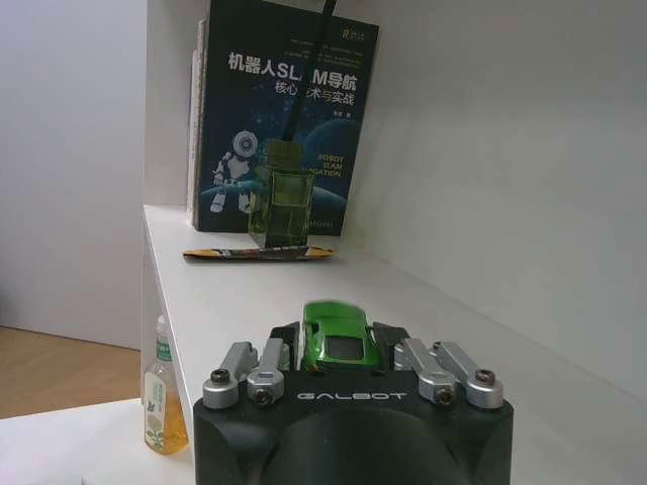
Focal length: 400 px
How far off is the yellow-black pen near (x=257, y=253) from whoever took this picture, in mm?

about 387 mm

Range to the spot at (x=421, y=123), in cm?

about 39.2 cm

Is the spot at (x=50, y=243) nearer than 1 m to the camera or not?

no

